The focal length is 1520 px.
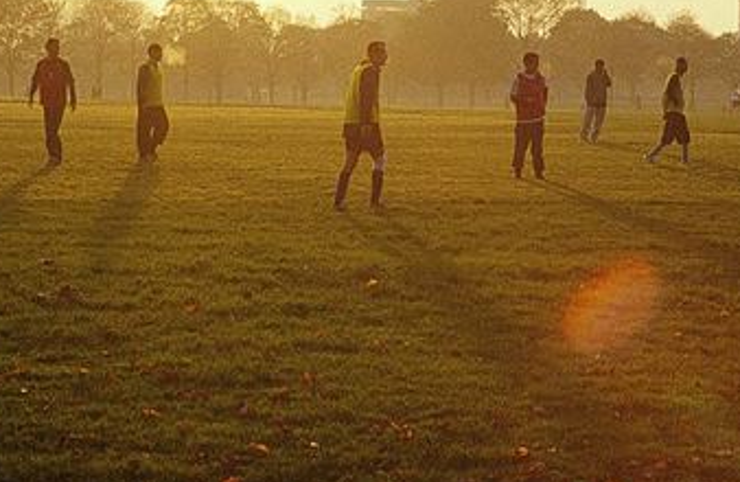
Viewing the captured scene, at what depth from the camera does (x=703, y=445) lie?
1266 centimetres

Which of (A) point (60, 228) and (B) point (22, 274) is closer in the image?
(B) point (22, 274)

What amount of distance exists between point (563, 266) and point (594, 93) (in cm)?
2338

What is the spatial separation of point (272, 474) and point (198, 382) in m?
2.67

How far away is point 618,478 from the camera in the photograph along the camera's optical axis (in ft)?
38.9

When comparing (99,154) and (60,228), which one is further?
(99,154)

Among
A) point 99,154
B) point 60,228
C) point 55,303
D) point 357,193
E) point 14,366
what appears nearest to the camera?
point 14,366

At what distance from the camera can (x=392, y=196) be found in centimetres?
2844

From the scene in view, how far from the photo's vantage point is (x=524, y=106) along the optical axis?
3067cm

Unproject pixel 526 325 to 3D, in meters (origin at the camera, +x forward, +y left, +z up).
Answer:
(16.78, -1.73, -0.93)

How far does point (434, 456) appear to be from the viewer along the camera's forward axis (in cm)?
1231

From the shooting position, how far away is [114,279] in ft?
61.8

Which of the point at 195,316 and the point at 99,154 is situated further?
the point at 99,154

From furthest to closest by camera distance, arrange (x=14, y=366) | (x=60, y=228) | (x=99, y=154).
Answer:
(x=99, y=154) → (x=60, y=228) → (x=14, y=366)

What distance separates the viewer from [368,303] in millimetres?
17791

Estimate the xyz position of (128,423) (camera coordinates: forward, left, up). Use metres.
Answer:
(13.03, 2.00, -1.51)

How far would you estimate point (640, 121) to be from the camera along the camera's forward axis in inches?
2991

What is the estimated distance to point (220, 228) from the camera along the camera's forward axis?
76.8 ft

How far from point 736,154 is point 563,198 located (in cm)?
1531

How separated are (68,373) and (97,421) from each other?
1583mm

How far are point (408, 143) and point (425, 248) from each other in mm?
26512

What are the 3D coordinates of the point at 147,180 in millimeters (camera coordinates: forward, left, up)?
(30931, 4433, 1222)

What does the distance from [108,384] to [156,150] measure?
952 inches
